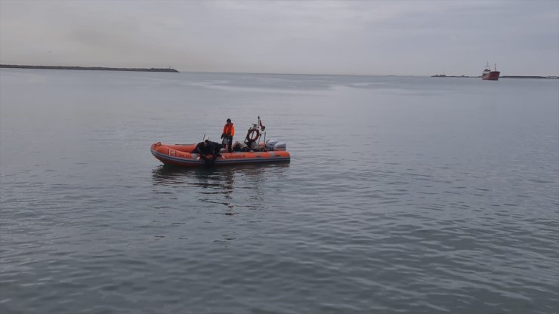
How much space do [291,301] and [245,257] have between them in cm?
267

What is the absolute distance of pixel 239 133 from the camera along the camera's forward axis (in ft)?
126

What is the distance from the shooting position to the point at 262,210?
17.5 metres

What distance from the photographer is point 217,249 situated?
1338 centimetres

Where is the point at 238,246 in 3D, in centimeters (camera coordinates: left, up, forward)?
(120, -260, 1373)

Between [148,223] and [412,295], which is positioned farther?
[148,223]

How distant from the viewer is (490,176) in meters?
23.9

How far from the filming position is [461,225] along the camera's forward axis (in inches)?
629

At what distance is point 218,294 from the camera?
1070 cm

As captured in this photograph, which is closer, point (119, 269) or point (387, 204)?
point (119, 269)

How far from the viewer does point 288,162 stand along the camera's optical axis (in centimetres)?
2652

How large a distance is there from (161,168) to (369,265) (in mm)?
14444

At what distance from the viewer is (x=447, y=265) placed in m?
12.7

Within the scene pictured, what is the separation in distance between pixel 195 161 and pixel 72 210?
8620mm

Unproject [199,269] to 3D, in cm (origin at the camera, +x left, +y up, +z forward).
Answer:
(204, -287, 1198)

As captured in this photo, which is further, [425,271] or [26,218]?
[26,218]

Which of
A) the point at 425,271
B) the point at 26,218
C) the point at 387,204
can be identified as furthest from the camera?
the point at 387,204

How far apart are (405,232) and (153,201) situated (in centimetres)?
941

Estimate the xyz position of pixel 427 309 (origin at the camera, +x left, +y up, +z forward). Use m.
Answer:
(-3.29, -3.37, 10.45)

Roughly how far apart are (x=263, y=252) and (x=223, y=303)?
310 centimetres

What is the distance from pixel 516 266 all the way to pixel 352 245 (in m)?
4.41

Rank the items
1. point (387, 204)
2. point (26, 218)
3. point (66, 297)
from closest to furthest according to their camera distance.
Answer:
point (66, 297) → point (26, 218) → point (387, 204)

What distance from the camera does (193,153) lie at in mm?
24516
